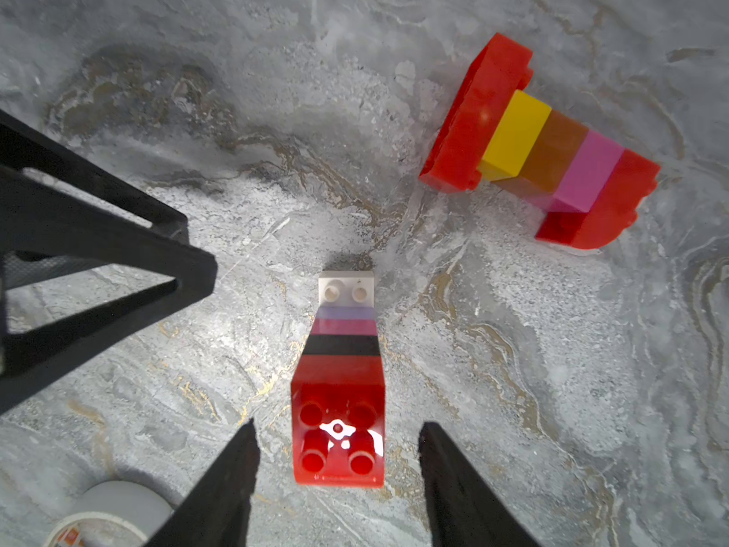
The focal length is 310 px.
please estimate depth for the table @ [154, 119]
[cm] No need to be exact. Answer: 17
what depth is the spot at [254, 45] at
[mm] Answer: 167
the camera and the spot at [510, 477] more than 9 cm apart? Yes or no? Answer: Yes.
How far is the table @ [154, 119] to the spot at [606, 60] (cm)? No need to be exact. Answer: 26
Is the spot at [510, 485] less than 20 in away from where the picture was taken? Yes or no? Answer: Yes.
